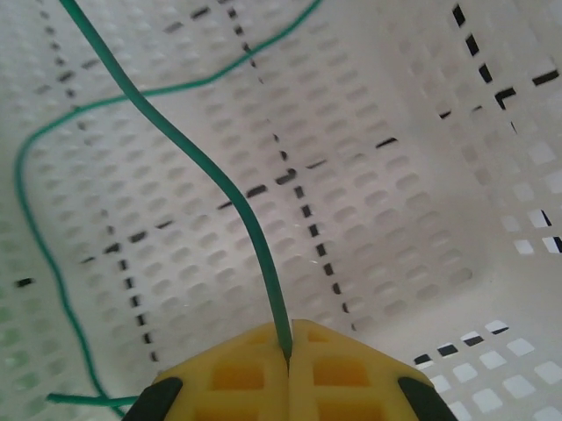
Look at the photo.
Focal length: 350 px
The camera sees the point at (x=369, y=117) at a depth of 6.3 in.
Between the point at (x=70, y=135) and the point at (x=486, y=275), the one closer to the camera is the point at (x=486, y=275).
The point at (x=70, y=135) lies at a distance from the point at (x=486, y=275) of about 8.5 in.
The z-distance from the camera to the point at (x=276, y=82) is 6.7 in.
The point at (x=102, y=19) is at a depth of 7.3 in.
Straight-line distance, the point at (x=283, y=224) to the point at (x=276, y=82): 2.7 in.
